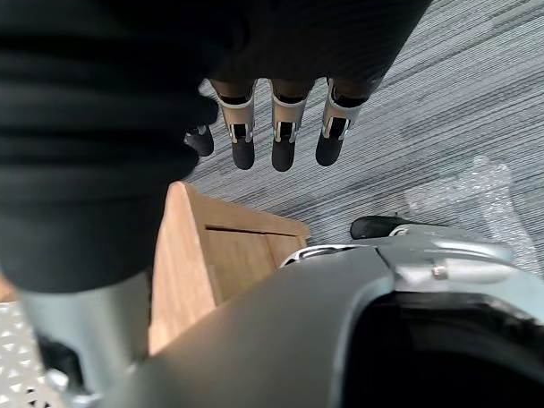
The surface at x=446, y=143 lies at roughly 0.575 m from the camera.
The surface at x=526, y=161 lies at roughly 0.526 m from the camera.
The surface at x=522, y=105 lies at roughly 0.538 m from the camera.
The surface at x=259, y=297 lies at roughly 0.096 m from the camera.
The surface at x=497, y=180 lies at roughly 0.538 m from the camera.
